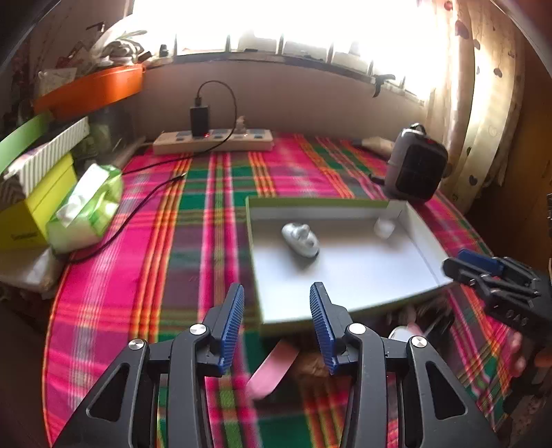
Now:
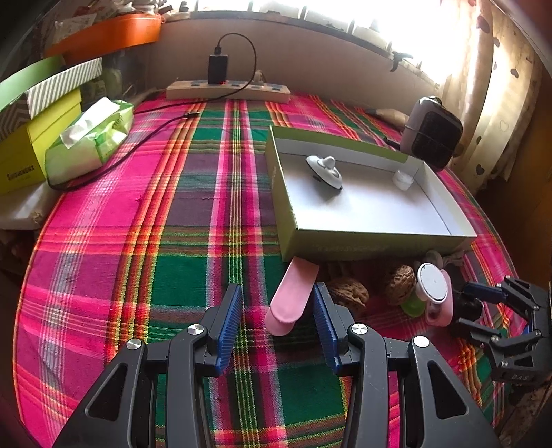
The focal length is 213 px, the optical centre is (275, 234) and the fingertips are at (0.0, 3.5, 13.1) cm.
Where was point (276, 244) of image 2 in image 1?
[255, 320]
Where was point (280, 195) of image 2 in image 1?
[255, 277]
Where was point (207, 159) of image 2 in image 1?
[192, 233]
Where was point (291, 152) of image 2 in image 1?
[271, 217]
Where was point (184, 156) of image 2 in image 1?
[172, 230]
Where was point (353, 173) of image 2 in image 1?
[332, 230]
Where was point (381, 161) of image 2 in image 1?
[361, 212]
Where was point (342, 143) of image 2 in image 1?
[319, 202]
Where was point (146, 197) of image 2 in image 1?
[142, 277]
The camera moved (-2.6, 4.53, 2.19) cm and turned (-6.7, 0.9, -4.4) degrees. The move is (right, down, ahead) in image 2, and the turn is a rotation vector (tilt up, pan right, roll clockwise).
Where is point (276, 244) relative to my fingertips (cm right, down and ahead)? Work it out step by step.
In image 1: (255, 320)
Lens distortion: too large to triangulate
Depth: about 15.8 cm
Right of the camera = (x - centre x) * depth / focal length = (276 - 275) * 15.8 / 213 = 0.1 cm
Down from the camera = (y - centre y) * depth / focal length = (244 - 234) * 15.8 / 213 = 0.7 cm
Offset = (right, down, depth) - fingertips = (0.1, 0.7, 15.8) - (0.0, 3.5, 13.1) = (0.1, -2.8, 2.7) cm
Between the fingers? no
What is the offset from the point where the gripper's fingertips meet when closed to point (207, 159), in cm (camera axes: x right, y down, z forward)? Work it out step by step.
In image 1: (192, 233)
Lens distortion: too large to triangulate
Depth: about 21.0 cm
Right of the camera: about -7.3 cm
Down from the camera: about -8.0 cm
Offset = (right, down, depth) - fingertips = (-7.3, -8.0, 21.0) - (0.0, 3.5, 13.1) = (-7.3, -11.5, 7.9) cm
Between the fingers? no
